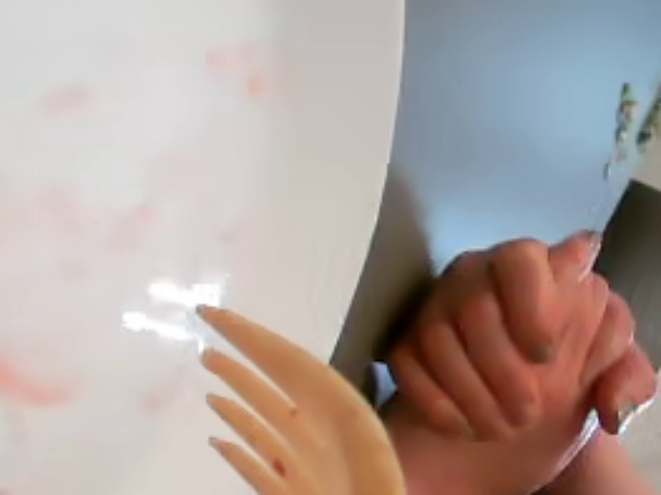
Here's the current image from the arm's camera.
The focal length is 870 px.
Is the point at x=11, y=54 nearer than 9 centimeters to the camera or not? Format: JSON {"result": false}
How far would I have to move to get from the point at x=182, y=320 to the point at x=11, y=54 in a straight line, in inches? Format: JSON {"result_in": 4}
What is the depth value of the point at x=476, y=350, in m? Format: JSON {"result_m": 0.34}
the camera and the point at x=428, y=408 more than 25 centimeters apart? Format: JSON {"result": true}
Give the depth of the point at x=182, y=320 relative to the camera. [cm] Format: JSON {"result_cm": 24}
